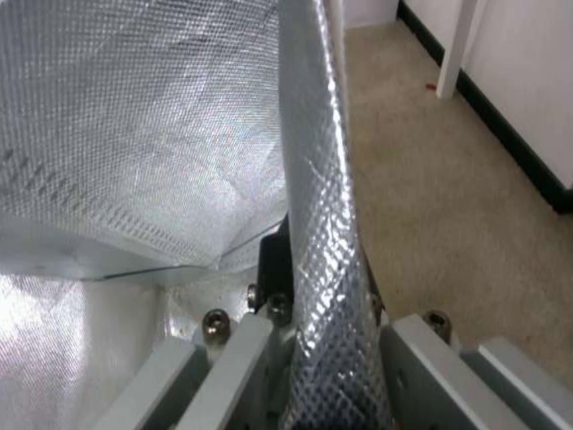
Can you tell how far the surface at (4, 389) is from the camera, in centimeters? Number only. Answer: 18.1
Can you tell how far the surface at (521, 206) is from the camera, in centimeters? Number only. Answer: 83.0
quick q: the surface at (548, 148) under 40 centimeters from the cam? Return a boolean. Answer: false
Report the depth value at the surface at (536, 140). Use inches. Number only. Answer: 33.6
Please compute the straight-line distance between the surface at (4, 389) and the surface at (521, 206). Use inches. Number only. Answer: 39.8
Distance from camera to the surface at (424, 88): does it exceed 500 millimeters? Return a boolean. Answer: true
